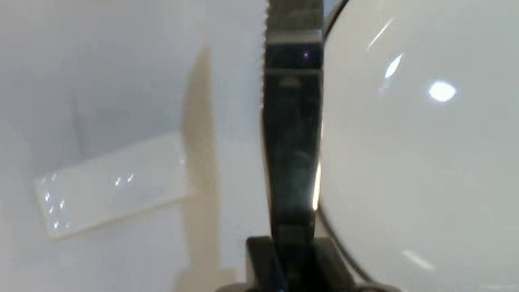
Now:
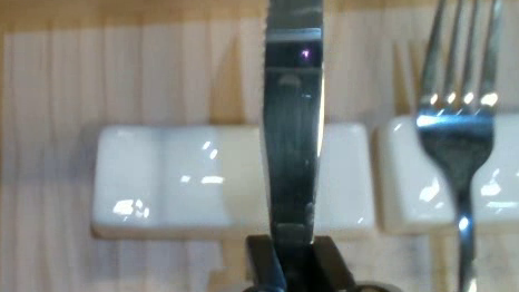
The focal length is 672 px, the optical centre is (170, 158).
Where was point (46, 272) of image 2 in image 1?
out of view
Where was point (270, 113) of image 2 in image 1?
moved
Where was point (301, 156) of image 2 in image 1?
moved
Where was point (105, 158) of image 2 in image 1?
out of view
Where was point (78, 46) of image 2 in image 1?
out of view
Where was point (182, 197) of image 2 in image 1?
out of view
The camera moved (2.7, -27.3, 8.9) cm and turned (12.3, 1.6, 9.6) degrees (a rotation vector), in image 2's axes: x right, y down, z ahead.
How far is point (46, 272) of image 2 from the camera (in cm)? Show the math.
In image 1: out of view, so can't triangulate
Depth by eye ≈ 29.0 cm
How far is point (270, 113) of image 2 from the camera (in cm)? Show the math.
In image 1: it moved, so can't triangulate
Depth by eye ≈ 15.9 cm
